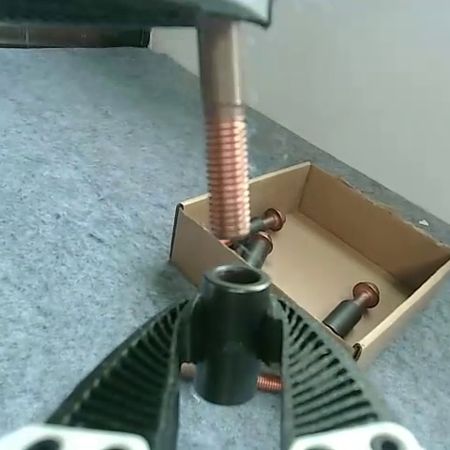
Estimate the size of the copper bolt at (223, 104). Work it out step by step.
Physical size ≈ 4.7 cm
Edges: (218, 18), (232, 239)
Size in pixels = √((232 - 218)² + (239 - 18)²) = 221 px
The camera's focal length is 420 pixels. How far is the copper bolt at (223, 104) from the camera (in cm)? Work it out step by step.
Distance = focal length · physical size / size in pixels = 420 · 4.7 / 221 = 8.9 cm
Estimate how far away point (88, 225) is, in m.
0.32
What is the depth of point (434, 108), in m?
0.44
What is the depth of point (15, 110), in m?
0.44
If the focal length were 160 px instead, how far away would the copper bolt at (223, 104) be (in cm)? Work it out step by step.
Distance = focal length · physical size / size in pixels = 160 · 4.7 / 221 = 3.4 cm
